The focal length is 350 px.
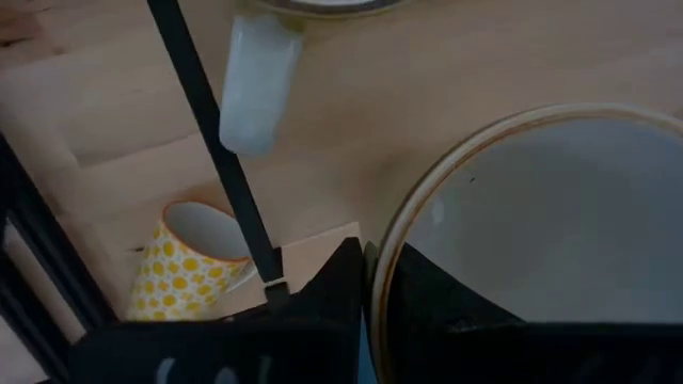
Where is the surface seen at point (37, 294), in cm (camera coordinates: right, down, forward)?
(-31.2, 10.1, 34.8)

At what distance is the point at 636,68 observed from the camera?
1.255 feet

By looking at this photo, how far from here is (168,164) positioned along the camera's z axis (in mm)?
331

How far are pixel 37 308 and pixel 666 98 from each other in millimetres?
730

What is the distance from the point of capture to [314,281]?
0.246ft

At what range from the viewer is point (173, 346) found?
0.03 meters

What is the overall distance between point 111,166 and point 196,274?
142 millimetres

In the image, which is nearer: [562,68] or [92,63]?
[92,63]

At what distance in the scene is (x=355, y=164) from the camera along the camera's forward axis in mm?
362

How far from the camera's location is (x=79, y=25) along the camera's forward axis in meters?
0.28

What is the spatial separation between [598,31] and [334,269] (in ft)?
1.42

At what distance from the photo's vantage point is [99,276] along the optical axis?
35.4 cm

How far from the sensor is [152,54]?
0.30 m

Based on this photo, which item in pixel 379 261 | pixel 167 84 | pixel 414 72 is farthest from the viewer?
pixel 414 72

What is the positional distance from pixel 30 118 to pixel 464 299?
0.39 m

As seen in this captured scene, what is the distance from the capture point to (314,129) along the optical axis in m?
0.34

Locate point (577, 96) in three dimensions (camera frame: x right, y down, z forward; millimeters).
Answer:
(260, -110, 381)

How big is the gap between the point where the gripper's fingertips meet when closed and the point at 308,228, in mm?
271

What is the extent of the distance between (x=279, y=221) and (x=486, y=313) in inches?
12.63

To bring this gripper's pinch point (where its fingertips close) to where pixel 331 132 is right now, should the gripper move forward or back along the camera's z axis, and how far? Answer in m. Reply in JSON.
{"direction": "forward", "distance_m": 0.238}

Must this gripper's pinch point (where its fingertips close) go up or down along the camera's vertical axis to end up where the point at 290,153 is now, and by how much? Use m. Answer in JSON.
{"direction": "up", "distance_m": 0.062}

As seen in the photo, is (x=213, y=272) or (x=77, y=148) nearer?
(x=213, y=272)

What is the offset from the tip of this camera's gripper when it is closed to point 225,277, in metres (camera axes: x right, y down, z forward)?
(-0.112, 0.052, 0.187)

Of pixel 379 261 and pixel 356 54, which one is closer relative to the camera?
pixel 379 261

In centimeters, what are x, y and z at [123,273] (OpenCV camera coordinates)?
(-23.0, 8.1, 35.7)

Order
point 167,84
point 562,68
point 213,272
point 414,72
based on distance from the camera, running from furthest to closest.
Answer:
point 562,68
point 414,72
point 167,84
point 213,272
